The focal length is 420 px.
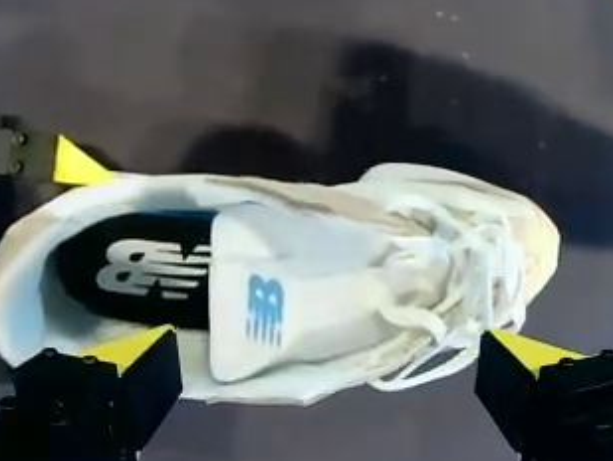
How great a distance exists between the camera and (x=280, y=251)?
0.14 m

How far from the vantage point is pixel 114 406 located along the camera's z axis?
0.233 feet

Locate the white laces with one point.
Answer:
[459,271]

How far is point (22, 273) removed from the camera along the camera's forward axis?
0.12 m

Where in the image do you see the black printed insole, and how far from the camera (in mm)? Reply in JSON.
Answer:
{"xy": [137, 271], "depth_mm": 179}

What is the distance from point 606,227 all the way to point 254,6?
1.088 feet

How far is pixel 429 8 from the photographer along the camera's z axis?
0.783ft

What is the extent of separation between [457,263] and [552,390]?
8.9cm

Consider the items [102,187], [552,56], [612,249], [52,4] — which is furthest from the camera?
[612,249]

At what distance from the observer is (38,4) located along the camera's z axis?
0.19m

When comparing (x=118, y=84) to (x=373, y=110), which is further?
(x=373, y=110)

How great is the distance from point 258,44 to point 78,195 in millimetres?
138

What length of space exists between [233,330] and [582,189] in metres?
0.30

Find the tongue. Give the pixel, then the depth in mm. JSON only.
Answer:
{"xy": [286, 301], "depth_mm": 136}

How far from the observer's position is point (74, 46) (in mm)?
195

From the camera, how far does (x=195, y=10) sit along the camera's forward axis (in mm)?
208

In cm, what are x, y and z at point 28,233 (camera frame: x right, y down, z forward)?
(-9.4, 0.4, 11.9)

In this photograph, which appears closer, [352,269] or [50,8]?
[352,269]

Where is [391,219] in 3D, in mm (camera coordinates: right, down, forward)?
(30, -4, 147)

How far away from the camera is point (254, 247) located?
5.23 inches
